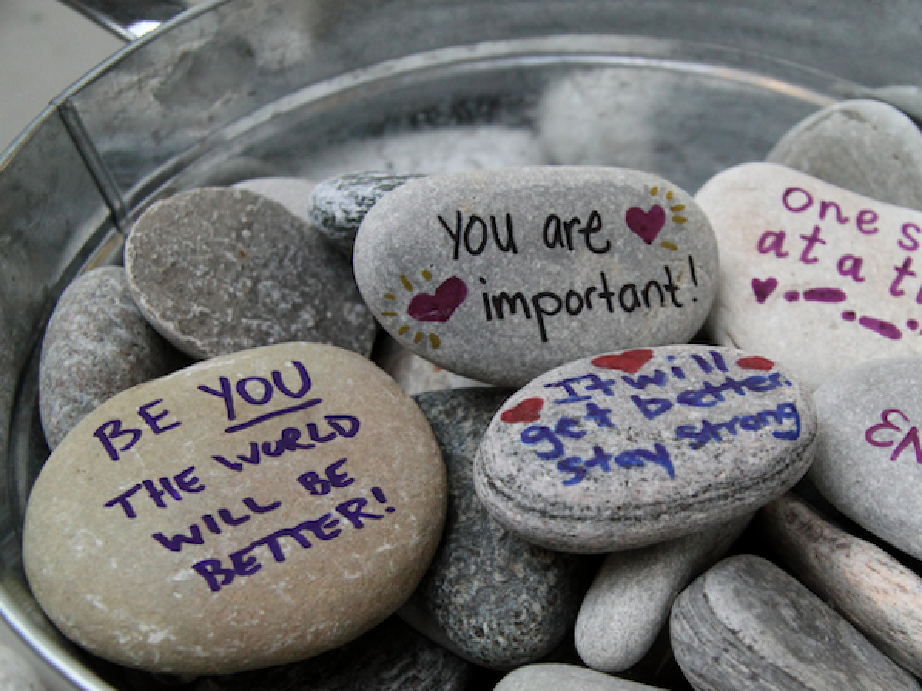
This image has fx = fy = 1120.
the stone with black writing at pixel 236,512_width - 0.091 m.
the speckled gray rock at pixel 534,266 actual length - 0.086 m.
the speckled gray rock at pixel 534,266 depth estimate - 0.266 m.
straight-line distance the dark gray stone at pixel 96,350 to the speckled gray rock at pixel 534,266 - 0.108 m.
